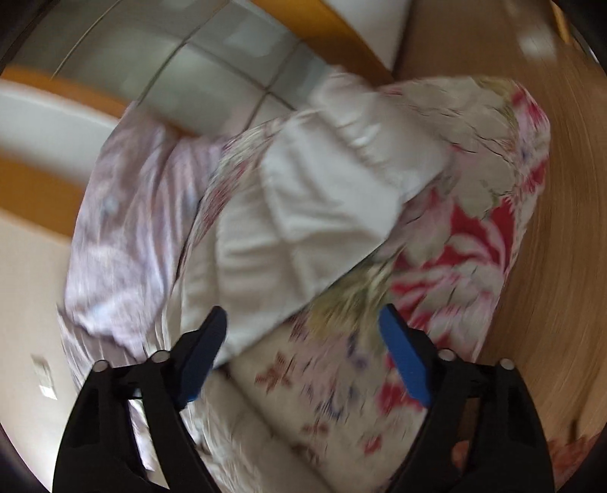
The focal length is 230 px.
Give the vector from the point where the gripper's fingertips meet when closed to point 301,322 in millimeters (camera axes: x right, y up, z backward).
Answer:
(-2, -19, -38)

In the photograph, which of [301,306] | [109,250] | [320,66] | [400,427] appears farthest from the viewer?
[320,66]

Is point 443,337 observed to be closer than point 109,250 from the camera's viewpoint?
Yes

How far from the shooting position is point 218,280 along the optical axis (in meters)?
0.22

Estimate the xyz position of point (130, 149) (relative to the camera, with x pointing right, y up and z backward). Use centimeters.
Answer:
(-38.9, 21.9, -39.0)

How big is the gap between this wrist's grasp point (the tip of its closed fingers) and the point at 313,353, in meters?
0.04

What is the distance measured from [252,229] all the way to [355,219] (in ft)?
0.34

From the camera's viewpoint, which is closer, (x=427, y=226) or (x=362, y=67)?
(x=427, y=226)

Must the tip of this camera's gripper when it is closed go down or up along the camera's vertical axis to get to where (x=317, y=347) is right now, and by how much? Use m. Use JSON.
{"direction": "down", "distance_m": 0.033}

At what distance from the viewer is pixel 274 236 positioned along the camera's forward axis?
188 millimetres

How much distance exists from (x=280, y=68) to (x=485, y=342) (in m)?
1.36

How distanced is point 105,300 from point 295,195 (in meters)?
0.52

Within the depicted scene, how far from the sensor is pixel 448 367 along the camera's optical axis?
6.2cm

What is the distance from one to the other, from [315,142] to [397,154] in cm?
6.6

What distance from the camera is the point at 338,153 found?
5.42 inches

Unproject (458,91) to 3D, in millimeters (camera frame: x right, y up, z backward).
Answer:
(113, 113, -114)

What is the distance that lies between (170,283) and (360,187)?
1.504 feet

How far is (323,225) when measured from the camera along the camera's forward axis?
6.05 inches

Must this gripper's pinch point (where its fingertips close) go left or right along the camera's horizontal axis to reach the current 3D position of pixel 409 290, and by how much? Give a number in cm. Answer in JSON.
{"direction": "right", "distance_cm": 5.7}

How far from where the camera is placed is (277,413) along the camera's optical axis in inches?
6.01

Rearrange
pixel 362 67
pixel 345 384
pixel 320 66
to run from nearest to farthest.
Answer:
pixel 345 384
pixel 362 67
pixel 320 66

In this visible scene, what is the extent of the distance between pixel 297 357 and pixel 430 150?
0.16 m

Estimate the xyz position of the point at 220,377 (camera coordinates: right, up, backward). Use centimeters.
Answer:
(-8.3, -13.2, -20.0)

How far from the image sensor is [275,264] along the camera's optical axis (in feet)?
0.58

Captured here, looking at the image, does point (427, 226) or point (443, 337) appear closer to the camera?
point (443, 337)

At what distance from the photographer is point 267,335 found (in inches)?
7.38

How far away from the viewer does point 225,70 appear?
812 millimetres
